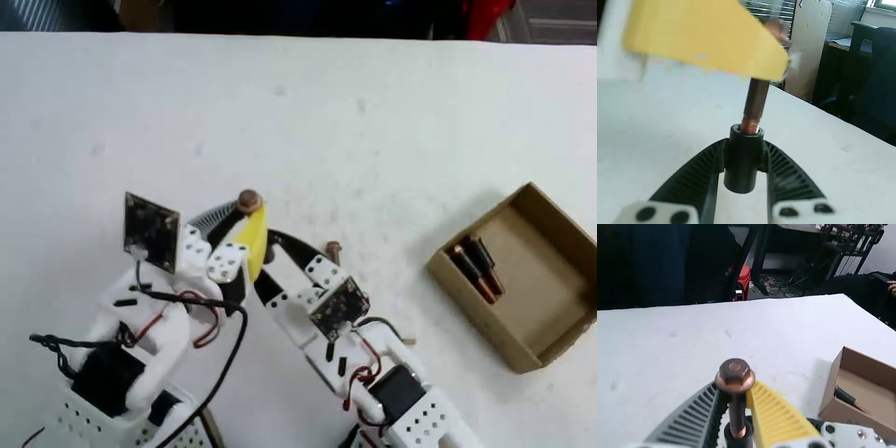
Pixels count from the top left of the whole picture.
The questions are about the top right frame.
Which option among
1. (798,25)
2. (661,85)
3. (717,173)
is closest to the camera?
(717,173)

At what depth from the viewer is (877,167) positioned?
365mm

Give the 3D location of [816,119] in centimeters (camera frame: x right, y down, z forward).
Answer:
(15.0, 1.6, 48.5)

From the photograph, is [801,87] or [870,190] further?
[801,87]

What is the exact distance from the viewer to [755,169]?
0.13 m

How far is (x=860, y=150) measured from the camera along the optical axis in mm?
401

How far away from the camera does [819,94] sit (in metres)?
1.96

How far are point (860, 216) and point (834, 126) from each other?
0.755ft

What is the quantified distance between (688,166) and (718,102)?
14.66 inches

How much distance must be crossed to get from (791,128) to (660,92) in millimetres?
292

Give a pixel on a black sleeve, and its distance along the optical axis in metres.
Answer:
(743, 159), 0.123 metres

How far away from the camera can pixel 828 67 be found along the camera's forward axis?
1.82 metres

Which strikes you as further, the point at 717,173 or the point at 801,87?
the point at 801,87

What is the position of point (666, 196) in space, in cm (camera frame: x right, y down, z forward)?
(-3.4, 3.3, 8.3)

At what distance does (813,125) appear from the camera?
18.05 inches

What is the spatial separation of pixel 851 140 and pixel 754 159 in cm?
36.5

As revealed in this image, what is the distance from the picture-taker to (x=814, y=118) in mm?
486

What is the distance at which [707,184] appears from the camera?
0.09m
